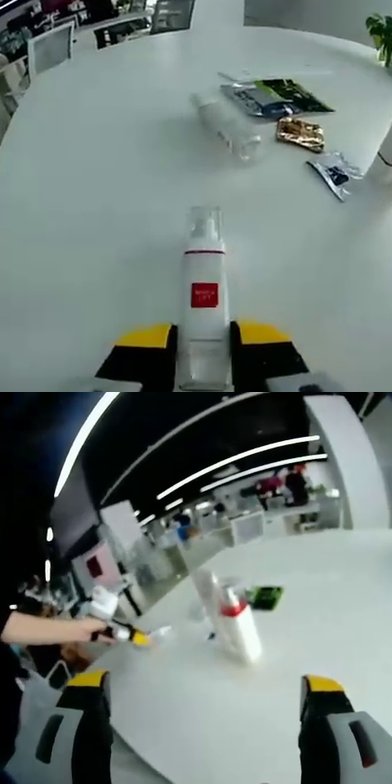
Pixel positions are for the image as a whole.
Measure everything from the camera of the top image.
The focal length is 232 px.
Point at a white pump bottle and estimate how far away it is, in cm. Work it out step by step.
Pixel: (204, 311)
Edge pixels: (183, 299), (227, 299)
Span in the image = 227 − 183 = 44 px
Physical span ≈ 2.3 cm
Depth = focal length × physical span ÷ span in the image = 232 × 2.3 ÷ 44 = 12.1 cm
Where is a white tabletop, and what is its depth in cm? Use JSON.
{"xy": [77, 196], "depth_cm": 22.1}
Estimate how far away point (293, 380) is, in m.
0.059
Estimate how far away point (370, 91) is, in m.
0.368
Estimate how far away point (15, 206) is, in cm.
22.3
